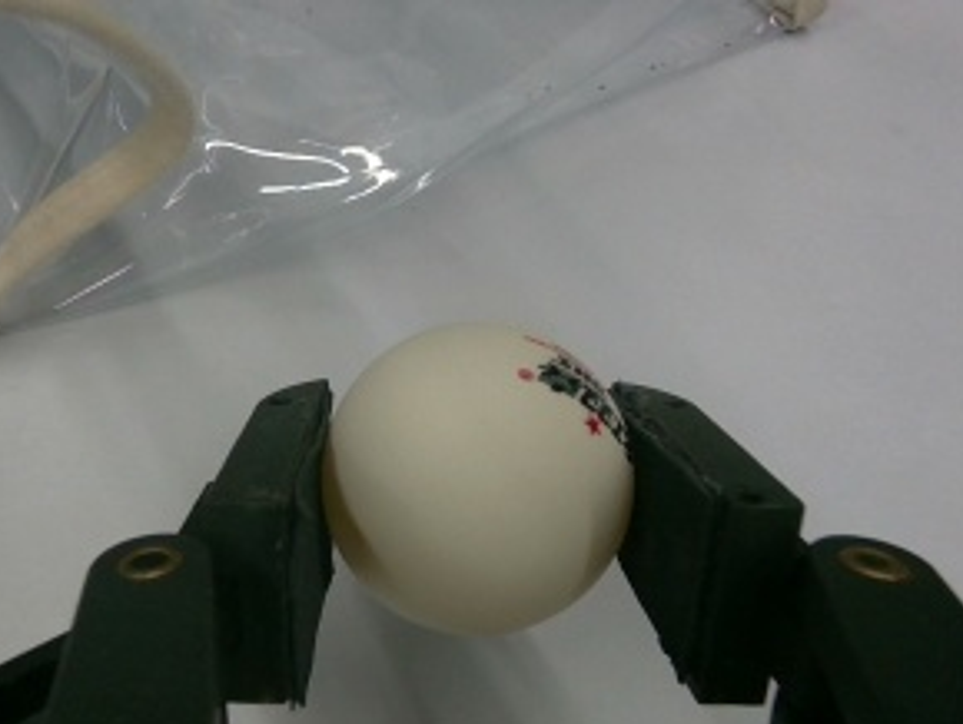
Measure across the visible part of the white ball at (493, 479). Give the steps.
Physical size: about 3.2 cm
Edges: (323, 479), (632, 479)
Size in pixels = 632 - 323 = 309 px
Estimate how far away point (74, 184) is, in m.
0.13
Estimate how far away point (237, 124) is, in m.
0.18
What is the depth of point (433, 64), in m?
0.20
